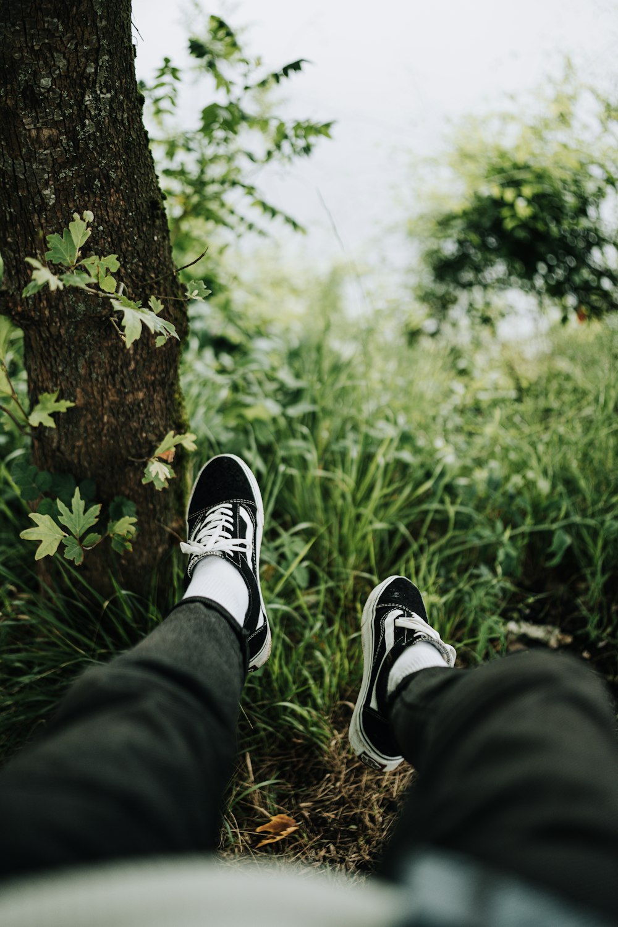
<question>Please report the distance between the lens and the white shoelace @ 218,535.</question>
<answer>That's 81.9 cm.</answer>
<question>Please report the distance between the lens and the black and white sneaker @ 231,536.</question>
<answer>That's 83.9 cm.</answer>
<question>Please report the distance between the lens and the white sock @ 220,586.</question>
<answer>That's 74.3 cm.</answer>
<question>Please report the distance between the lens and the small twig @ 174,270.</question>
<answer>That's 71.8 cm.</answer>
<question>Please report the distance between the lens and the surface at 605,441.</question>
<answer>That's 117.2 cm.</answer>
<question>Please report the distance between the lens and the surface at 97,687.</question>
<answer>That's 52.2 cm.</answer>
